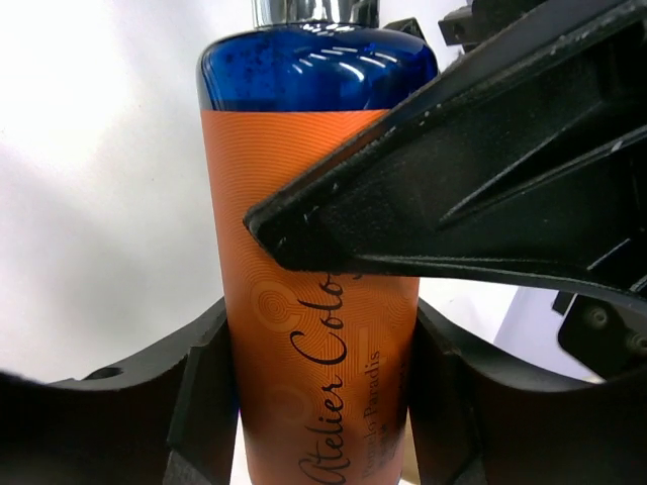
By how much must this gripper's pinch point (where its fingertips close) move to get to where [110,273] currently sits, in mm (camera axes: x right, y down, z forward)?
(-138, -2, 104)

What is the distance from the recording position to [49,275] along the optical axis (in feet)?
0.756

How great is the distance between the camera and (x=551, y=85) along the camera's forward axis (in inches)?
2.53

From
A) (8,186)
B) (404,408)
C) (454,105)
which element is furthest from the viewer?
(8,186)

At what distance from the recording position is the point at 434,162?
6.7cm

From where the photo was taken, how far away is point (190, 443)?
82mm

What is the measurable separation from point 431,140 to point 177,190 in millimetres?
246

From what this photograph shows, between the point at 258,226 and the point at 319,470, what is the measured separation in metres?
0.073

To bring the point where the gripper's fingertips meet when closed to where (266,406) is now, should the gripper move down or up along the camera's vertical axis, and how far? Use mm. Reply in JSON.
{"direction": "down", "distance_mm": 23}

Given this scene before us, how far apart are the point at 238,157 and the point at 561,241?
0.227ft

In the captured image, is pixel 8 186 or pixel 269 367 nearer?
pixel 269 367

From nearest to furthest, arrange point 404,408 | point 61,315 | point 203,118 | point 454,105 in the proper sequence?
point 454,105 < point 203,118 < point 404,408 < point 61,315

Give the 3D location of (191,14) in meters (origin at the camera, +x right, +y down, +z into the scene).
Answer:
(-0.093, -0.159, 0.269)

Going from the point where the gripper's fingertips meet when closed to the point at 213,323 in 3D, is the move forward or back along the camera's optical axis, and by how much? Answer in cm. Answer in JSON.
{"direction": "back", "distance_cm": 4.2}

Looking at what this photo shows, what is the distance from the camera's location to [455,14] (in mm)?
127

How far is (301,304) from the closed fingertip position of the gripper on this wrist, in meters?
0.061

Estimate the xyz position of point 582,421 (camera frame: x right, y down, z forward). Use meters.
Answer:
(0.029, 0.020, 0.045)

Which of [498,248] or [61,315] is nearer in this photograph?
[498,248]

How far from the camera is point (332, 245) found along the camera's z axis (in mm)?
72

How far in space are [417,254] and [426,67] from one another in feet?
0.124

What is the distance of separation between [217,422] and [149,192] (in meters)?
0.204

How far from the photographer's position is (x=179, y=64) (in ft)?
0.878

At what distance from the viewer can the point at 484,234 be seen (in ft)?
0.251

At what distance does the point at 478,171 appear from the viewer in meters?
0.070

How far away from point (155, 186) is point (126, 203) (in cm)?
2.2

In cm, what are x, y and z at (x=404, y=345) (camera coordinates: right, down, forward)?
(2.0, 2.6, 10.3)

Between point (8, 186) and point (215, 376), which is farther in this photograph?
point (8, 186)
